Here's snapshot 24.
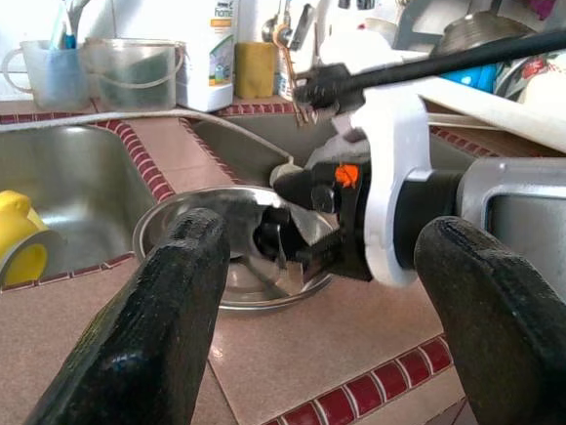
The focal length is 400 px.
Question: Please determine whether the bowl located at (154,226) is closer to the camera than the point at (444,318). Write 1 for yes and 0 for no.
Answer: 0

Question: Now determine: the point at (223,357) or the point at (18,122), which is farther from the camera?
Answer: the point at (18,122)

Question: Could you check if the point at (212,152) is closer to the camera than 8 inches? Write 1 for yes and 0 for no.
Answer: 0

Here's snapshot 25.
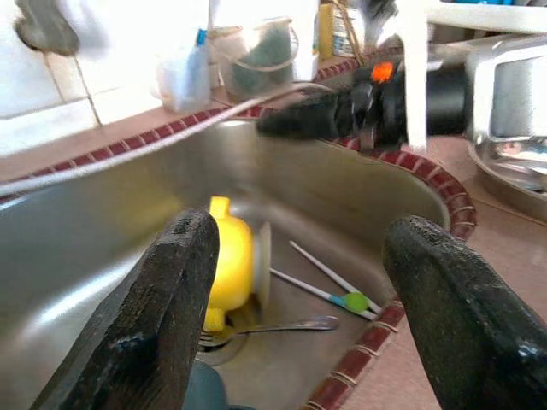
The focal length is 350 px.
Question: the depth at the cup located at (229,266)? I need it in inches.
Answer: 13.6 inches

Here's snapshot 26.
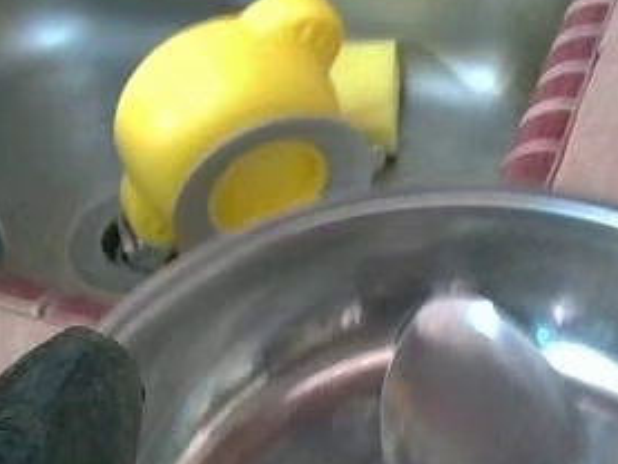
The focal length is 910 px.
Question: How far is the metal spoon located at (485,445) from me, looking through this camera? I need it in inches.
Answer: 6.4 inches

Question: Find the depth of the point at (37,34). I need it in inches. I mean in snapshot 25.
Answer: 12.7 inches

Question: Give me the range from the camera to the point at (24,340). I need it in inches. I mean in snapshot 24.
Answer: 8.7 inches

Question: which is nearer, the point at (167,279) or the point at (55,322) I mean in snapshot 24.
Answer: the point at (167,279)

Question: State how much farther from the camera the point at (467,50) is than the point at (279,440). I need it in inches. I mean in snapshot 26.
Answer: 12.3 inches

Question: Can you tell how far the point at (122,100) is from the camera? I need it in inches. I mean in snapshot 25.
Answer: 17.4 inches

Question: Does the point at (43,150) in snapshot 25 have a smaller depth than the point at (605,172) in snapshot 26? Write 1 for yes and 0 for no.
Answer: 0

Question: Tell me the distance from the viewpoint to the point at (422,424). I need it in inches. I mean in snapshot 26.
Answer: 6.6 inches

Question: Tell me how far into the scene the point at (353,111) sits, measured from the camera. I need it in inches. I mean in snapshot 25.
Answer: 8.6 inches

